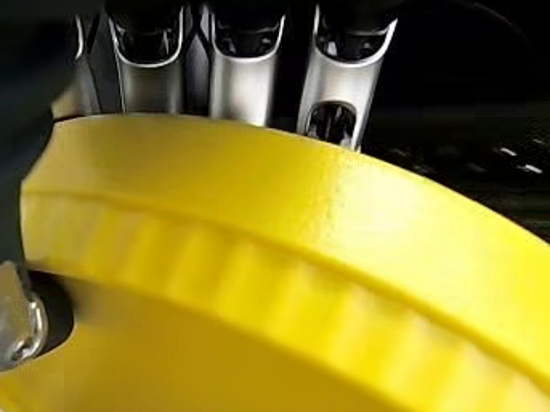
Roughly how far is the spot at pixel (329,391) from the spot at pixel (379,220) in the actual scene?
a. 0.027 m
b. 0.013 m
a
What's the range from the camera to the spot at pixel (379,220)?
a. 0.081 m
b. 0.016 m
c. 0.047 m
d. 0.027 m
a
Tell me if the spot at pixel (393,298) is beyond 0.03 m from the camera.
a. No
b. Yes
b
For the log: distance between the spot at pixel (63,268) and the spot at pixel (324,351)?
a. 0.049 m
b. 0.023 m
a
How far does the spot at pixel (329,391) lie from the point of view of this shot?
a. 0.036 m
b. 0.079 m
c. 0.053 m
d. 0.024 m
b
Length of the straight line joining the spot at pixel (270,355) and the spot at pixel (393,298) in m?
0.020 m
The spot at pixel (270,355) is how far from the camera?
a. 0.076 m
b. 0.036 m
a
